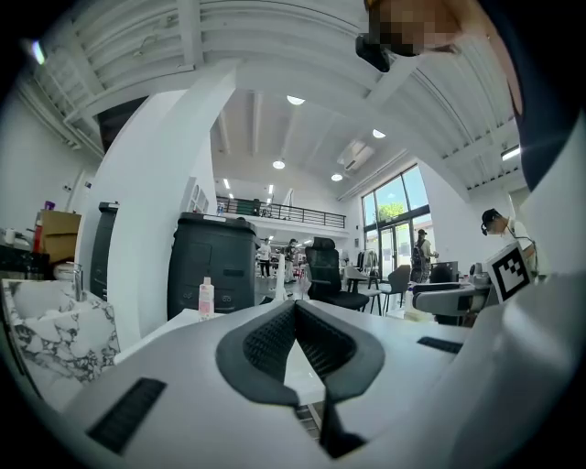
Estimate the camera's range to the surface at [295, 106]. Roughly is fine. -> About 12 ft
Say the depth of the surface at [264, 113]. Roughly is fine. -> About 13 ft
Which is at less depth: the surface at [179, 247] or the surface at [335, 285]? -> The surface at [179, 247]
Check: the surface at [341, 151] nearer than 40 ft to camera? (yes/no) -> Yes
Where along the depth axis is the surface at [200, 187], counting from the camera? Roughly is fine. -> About 7 ft
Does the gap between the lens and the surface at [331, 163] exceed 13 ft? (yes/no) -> Yes
